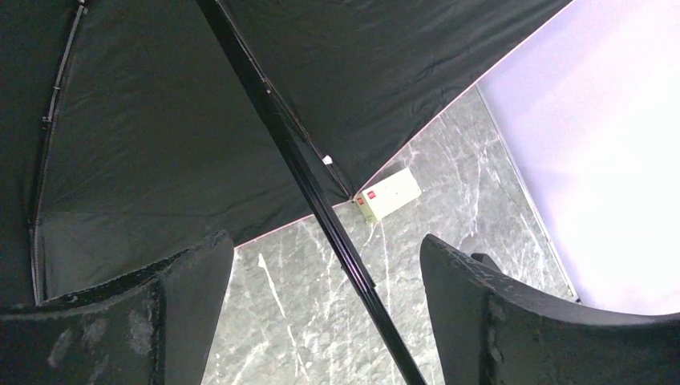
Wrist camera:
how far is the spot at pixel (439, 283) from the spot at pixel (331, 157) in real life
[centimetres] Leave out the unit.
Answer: 46.0
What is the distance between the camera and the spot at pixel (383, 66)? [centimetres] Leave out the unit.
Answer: 45.7
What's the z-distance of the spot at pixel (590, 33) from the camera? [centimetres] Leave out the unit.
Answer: 62.8
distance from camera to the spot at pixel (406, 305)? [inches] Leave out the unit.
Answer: 23.2
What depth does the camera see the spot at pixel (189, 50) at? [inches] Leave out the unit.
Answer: 14.2
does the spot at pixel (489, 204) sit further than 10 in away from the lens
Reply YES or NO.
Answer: YES.
